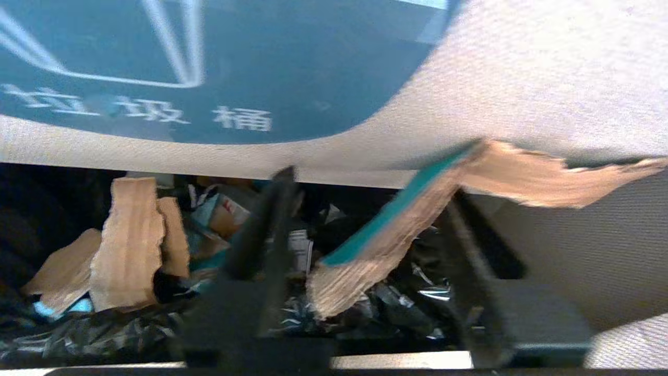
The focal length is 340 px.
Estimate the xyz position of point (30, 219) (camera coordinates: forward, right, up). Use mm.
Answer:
(228, -204, -19)

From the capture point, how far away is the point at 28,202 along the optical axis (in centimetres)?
22.9

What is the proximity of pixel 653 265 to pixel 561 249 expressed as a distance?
0.044 metres

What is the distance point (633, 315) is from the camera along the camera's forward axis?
157 mm

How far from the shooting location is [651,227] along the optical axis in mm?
150

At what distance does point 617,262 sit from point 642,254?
0.040 feet

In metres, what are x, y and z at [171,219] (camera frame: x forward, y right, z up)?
(0.215, -0.102, -0.018)

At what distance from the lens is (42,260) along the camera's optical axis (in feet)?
0.762

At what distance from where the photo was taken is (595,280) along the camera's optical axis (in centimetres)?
17.4

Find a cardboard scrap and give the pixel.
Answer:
[396,229]

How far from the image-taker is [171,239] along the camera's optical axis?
0.215 meters

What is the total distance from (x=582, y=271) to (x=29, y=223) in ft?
1.116

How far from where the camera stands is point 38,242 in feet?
0.759

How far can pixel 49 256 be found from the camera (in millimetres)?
235
